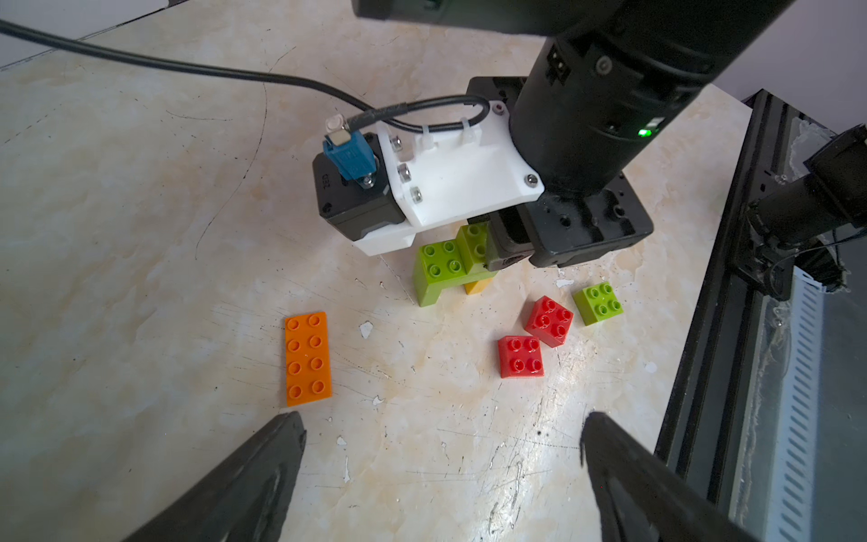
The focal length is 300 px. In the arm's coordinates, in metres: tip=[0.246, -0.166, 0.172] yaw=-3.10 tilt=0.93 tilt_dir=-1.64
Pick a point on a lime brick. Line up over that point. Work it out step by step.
Lime brick: at (598, 304)
Where the gripper would land: (408, 423)
Offset right in the picture ≈ 0.179 m
Offset up in the picture ≈ 0.095 m
Picture right, in the arm's axes = (cos(yaw), sin(yaw)) = (cos(-3.10), sin(-3.10)) = (-0.999, -0.042)
Picture up, in the arm's axes = (-sin(yaw), cos(yaw)) = (0.042, -0.999)
Move = offset right × picture right + offset up × picture up = 0.179 × (-0.999, -0.042) + 0.095 × (0.042, -0.999) = (-0.175, -0.102) m
Goal = tip + move = (0.246, -0.166) + (-0.175, -0.102) = (0.071, -0.268) m
Distance to move = √((-0.175)² + (-0.102)²) = 0.203 m
Lined up to begin with (within 0.02 m)? 0.203 ≥ 0.02, so no
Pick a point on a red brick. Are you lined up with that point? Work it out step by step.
Red brick: at (549, 321)
Where the gripper would land: (408, 423)
Offset right in the picture ≈ 0.122 m
Offset up in the picture ≈ 0.076 m
Picture right, in the arm's axes = (cos(yaw), sin(yaw)) = (cos(-3.10), sin(-3.10)) = (-0.999, -0.042)
Picture up, in the arm's axes = (-sin(yaw), cos(yaw)) = (0.042, -0.999)
Move = offset right × picture right + offset up × picture up = 0.122 × (-0.999, -0.042) + 0.076 × (0.042, -0.999) = (-0.119, -0.081) m
Goal = tip + move = (0.246, -0.166) + (-0.119, -0.081) = (0.127, -0.247) m
Distance to move = √((-0.119)² + (-0.081)²) = 0.144 m
Lined up (within 0.02 m)? 0.144 ≥ 0.02, so no
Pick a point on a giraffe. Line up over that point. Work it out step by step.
Giraffe: at (440, 272)
Where the gripper would land: (408, 423)
Offset right in the picture ≈ 0.019 m
Offset up in the picture ≈ 0.098 m
Picture right, in the arm's axes = (cos(yaw), sin(yaw)) = (cos(-3.10), sin(-3.10)) = (-0.999, -0.042)
Picture up, in the arm's axes = (-sin(yaw), cos(yaw)) = (0.042, -0.999)
Move = offset right × picture right + offset up × picture up = 0.019 × (-0.999, -0.042) + 0.098 × (0.042, -0.999) = (-0.015, -0.099) m
Goal = tip + move = (0.246, -0.166) + (-0.015, -0.099) = (0.231, -0.265) m
Distance to move = √((-0.015)² + (-0.099)²) = 0.100 m
Lined up to begin with (within 0.02 m)? 0.100 ≥ 0.02, so no
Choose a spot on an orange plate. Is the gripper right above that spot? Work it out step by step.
Orange plate: at (308, 357)
Where the gripper would land: (408, 423)
Offset right in the picture ≈ -0.080 m
Offset up in the picture ≈ 0.044 m
Picture right, in the arm's axes = (cos(yaw), sin(yaw)) = (cos(-3.10), sin(-3.10)) = (-0.999, -0.042)
Picture up, in the arm's axes = (-sin(yaw), cos(yaw)) = (0.042, -0.999)
Move = offset right × picture right + offset up × picture up = -0.080 × (-0.999, -0.042) + 0.044 × (0.042, -0.999) = (0.082, -0.041) m
Goal = tip + move = (0.246, -0.166) + (0.082, -0.041) = (0.328, -0.207) m
Distance to move = √(0.082² + (-0.041)²) = 0.092 m
Lined up (within 0.02 m)? 0.092 ≥ 0.02, so no
